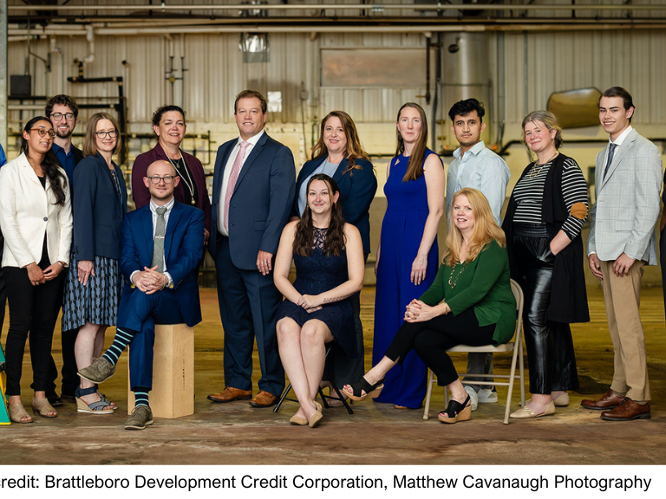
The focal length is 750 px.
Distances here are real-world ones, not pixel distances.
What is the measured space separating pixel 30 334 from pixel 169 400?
0.79 metres

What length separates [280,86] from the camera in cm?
1245

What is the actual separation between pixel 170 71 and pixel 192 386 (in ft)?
31.3

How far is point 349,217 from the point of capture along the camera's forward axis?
4091 millimetres

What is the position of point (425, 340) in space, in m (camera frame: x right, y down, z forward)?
(0.43, 0.43, 3.55)

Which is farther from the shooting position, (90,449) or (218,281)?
(218,281)

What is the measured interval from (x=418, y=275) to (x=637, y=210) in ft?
3.64

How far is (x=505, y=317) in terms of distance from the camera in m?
3.60

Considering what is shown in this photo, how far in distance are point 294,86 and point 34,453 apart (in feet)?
33.4

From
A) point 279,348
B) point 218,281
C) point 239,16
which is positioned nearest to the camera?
point 279,348

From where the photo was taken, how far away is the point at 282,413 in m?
3.78

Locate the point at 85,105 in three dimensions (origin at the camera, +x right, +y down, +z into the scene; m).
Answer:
(-4.07, -2.38, 12.18)

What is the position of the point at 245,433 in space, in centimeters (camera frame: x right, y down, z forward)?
(-39, 82, 331)

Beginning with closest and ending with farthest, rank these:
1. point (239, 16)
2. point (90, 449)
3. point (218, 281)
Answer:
point (90, 449)
point (218, 281)
point (239, 16)

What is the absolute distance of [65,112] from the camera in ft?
13.0

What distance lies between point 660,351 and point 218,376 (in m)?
3.70

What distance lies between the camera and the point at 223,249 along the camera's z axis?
4.21 m

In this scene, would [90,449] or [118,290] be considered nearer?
[90,449]

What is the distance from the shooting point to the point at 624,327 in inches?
151

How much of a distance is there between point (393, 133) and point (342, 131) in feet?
28.1

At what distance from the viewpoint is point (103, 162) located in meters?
3.84

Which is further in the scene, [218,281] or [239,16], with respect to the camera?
[239,16]

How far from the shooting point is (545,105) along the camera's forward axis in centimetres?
1272
